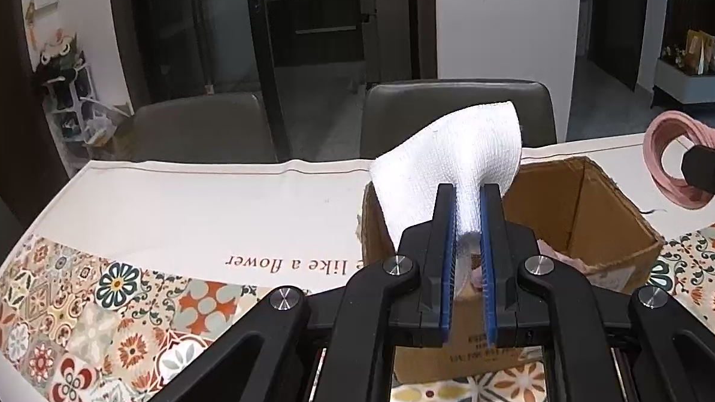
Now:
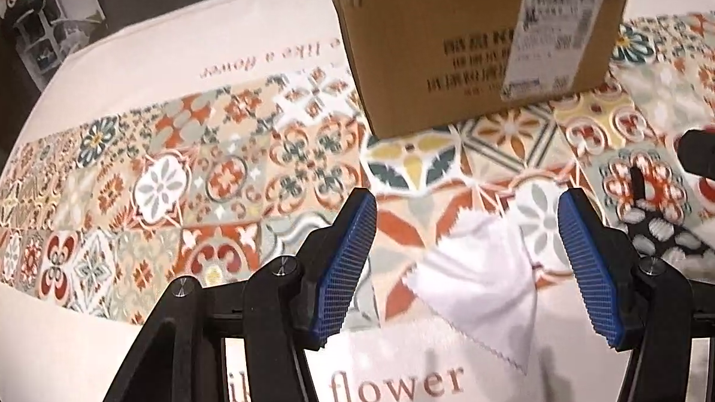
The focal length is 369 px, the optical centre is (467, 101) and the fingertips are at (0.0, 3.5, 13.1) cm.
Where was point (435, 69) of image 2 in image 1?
[459, 351]
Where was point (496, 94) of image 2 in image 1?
[514, 358]
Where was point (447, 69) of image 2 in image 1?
[469, 350]
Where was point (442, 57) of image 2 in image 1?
[466, 344]
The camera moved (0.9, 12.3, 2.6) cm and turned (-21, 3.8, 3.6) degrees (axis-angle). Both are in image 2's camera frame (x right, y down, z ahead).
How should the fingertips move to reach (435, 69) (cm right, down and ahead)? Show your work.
Same point in image 1: (459, 351)
Lens distortion: too large to triangulate
Depth ~ 27.7 cm
Right of the camera = (x - centre x) * depth / focal length = (435 - 467) * 27.7 / 369 = -2.4 cm
Down from the camera = (y - centre y) * depth / focal length = (69 - 101) * 27.7 / 369 = -2.4 cm
Offset = (right, down, depth) - fingertips = (-2.4, -2.4, 27.7) - (0.0, 3.5, 13.1) = (-2.4, -5.9, 14.6) cm
Would closing now pinch that exact spot? no
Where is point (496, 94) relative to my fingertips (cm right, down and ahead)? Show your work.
Same point in image 1: (514, 358)
Lens distortion: too large to triangulate
Depth ~ 31.7 cm
Right of the camera = (x - centre x) * depth / focal length = (496 - 467) * 31.7 / 369 = 2.5 cm
Down from the camera = (y - centre y) * depth / focal length = (94 - 101) * 31.7 / 369 = -0.6 cm
Offset = (right, down, depth) - fingertips = (2.5, -0.6, 31.7) - (0.0, 3.5, 13.1) = (2.5, -4.1, 18.6) cm
Would closing now pinch that exact spot? no
